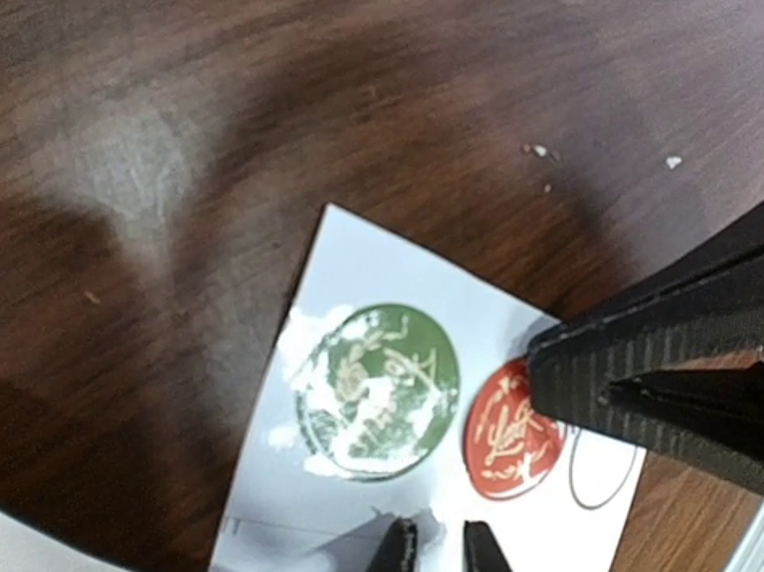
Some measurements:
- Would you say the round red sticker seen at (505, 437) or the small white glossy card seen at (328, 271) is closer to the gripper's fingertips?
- the round red sticker
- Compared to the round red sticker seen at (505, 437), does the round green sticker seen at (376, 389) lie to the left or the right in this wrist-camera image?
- left
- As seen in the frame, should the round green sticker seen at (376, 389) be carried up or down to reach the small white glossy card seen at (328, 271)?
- up
